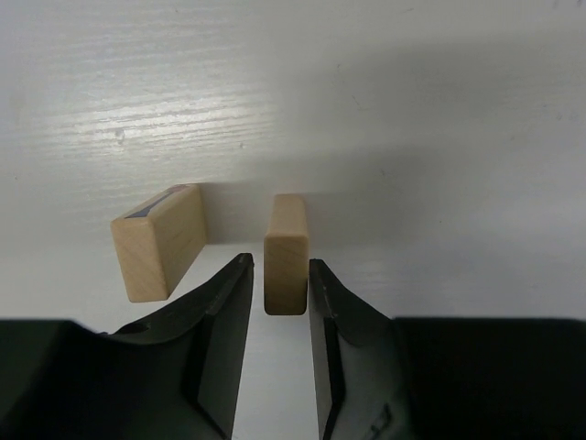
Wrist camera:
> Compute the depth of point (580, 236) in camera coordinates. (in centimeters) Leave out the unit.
17.8
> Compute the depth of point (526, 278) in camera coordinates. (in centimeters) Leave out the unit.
18.4
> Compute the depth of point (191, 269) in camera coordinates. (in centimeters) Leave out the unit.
18.3
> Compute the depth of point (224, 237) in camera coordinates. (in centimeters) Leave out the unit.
17.8
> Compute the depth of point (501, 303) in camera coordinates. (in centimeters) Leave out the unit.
18.8
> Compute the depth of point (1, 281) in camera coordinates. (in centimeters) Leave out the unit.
18.4
